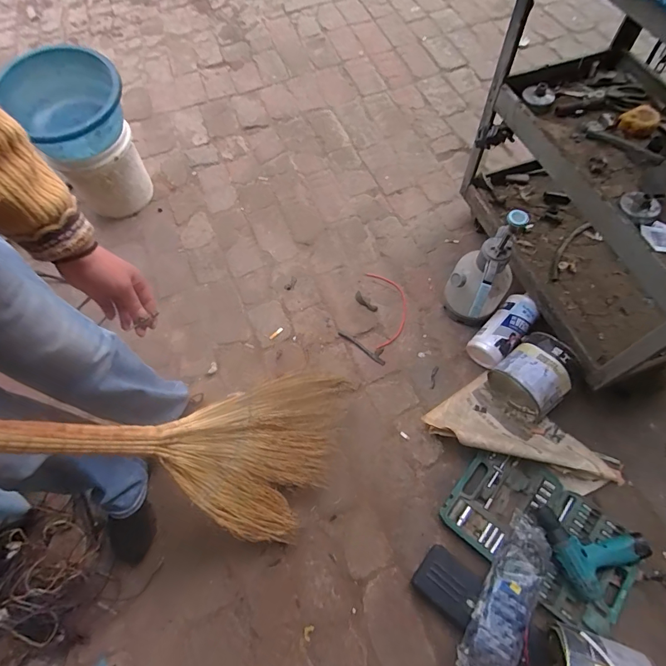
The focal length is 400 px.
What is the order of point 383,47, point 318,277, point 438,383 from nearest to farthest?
point 438,383 < point 318,277 < point 383,47

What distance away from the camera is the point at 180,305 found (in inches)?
48.63

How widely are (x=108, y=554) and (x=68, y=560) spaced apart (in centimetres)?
8.1

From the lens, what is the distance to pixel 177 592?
35.63 inches

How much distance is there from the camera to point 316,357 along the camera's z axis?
1.155 metres

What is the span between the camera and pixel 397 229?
133.0 cm

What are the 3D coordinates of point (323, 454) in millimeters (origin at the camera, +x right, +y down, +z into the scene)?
(-22, 281, 932)

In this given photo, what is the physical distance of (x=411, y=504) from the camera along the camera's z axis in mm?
956

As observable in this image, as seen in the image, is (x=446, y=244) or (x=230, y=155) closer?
(x=446, y=244)

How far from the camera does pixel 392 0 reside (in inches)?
66.84

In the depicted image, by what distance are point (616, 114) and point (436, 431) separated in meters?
0.871

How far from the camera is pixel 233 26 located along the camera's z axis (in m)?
1.734

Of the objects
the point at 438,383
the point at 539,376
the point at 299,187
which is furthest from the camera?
the point at 299,187

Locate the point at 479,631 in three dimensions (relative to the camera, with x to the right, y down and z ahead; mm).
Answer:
(281, 574, 776)

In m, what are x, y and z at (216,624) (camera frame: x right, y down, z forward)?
(-0.252, 0.631, 0.874)

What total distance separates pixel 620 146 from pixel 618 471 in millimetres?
749

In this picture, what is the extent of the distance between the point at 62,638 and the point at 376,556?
2.220 feet

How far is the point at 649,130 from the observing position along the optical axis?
0.929 metres

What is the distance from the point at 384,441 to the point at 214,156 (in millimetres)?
1149

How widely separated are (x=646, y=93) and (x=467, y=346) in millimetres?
734

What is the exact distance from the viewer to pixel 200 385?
3.664ft

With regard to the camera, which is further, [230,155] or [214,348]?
[230,155]

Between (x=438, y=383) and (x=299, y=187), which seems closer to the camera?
(x=438, y=383)
